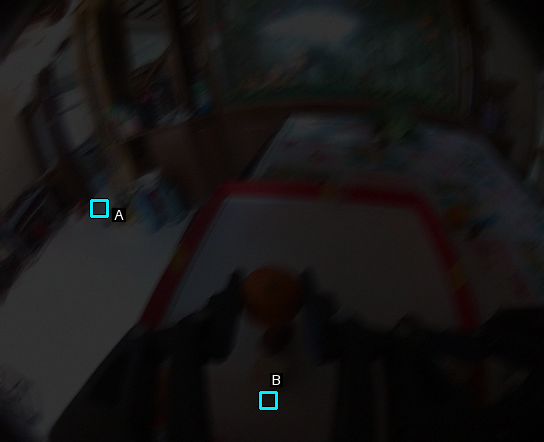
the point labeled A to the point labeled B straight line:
305.7 cm
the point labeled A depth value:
211.5 cm
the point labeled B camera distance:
10.1 cm
